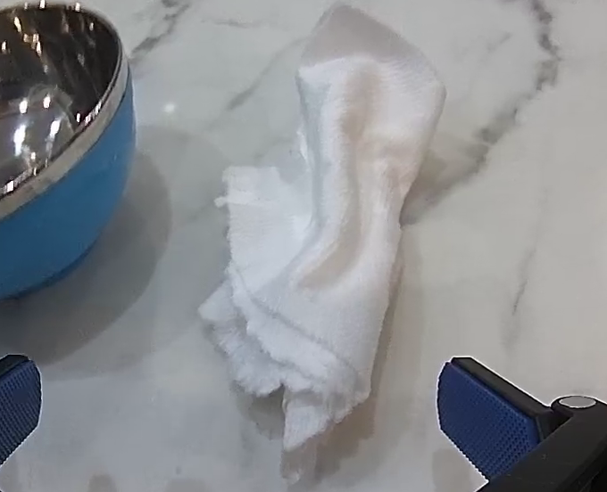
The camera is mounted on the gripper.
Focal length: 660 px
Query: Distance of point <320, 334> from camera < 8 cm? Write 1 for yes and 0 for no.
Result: 0
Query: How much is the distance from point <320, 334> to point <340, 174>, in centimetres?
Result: roughly 5.9 cm
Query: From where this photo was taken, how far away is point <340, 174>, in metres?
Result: I'd say 0.213 m.
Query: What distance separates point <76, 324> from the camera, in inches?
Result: Point <76, 324> sits about 8.9 in away.
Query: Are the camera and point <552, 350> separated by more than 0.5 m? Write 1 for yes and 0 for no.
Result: 0
